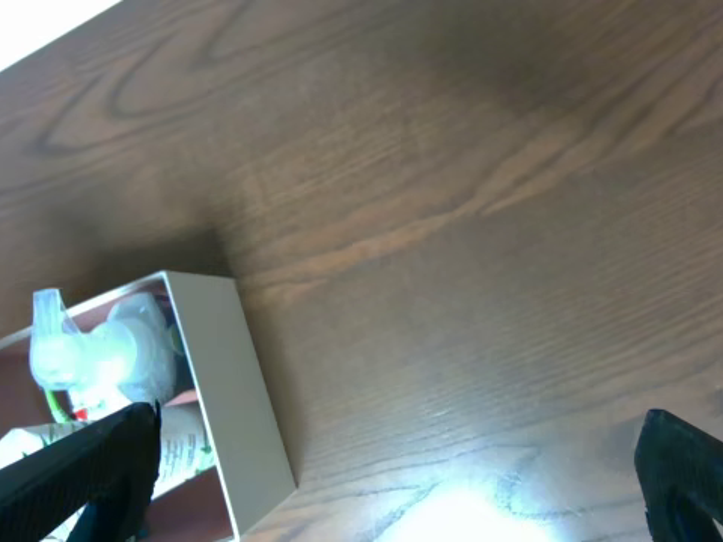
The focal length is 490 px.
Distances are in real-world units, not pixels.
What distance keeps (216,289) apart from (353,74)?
21.6 cm

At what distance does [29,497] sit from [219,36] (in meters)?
0.480

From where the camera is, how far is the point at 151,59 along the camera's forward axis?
19.22 inches

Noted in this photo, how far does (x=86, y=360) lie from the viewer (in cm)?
28.7

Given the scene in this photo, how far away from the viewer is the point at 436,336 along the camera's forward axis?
384 mm

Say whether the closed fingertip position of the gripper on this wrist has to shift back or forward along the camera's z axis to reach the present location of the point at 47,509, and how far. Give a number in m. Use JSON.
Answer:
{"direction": "back", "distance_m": 0.025}

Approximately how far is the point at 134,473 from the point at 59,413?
1.350 feet

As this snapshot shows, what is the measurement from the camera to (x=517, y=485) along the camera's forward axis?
0.358m

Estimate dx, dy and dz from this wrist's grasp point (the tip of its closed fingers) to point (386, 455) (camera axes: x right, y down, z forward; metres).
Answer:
(0.014, 0.113, 0.294)

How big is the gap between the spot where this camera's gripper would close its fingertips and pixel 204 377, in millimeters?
279

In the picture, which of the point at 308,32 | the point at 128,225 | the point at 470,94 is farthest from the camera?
the point at 128,225

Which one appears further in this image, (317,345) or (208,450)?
(317,345)

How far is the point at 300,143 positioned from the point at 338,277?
0.124 meters

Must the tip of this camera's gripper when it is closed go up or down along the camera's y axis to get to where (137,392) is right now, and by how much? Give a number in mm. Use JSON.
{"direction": "down", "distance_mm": 43}

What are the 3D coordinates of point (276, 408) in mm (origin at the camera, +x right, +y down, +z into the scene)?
(-71, 117, 420)

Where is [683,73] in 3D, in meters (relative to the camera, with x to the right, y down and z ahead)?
(0.240, -0.148, 0.344)

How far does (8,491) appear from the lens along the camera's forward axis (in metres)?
0.065

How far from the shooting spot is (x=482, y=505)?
1.194ft

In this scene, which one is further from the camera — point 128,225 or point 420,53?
point 128,225

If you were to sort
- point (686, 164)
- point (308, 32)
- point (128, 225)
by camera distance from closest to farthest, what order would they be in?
point (686, 164) → point (308, 32) → point (128, 225)

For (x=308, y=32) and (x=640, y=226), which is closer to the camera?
(x=640, y=226)

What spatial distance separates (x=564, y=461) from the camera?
349 mm

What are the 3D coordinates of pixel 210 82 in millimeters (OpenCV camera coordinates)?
(-141, -177, 466)

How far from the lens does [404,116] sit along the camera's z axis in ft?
1.333

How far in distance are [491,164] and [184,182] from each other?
0.919 feet

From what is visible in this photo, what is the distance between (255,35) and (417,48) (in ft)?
0.511

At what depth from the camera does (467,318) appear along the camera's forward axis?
378mm
